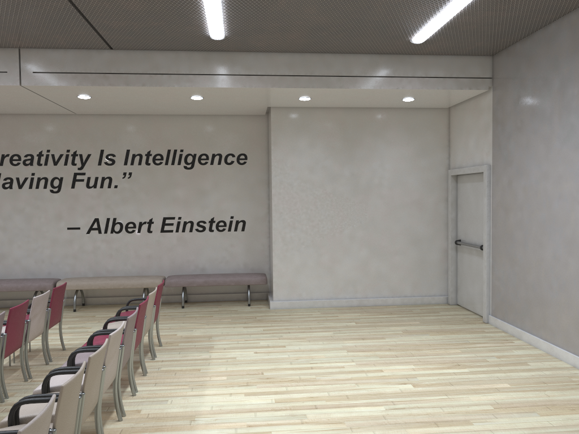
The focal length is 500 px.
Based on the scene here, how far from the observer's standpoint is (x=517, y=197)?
6798mm

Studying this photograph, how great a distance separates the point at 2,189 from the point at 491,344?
8.52 meters

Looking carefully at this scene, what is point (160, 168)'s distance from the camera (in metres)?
9.34

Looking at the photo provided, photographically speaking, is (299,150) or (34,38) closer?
(34,38)

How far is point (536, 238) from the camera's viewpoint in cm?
637

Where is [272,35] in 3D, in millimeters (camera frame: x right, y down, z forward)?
(-212, -2309, 6372)

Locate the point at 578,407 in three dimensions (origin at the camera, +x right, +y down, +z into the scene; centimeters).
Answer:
(263, 173, 457)

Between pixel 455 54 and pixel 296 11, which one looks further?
pixel 455 54

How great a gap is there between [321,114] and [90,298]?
537 centimetres

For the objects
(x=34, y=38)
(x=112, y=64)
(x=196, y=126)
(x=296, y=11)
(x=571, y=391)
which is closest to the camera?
(x=571, y=391)

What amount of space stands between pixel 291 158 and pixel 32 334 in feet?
16.0

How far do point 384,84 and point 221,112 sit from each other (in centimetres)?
316

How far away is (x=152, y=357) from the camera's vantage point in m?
6.05

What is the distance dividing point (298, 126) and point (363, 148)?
1.20m

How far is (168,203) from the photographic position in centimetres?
938

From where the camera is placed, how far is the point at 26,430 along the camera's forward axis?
7.70 ft

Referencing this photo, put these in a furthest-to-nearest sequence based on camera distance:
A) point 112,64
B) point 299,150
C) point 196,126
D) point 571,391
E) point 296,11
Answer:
point 196,126 → point 299,150 → point 112,64 → point 296,11 → point 571,391

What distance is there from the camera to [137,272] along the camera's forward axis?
30.8 feet

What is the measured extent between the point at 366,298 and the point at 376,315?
76cm

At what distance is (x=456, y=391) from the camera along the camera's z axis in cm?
498

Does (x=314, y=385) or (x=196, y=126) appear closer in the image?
(x=314, y=385)

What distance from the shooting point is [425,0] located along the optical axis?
17.3ft

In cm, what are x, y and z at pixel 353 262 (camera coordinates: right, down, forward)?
(114, 80, 890)
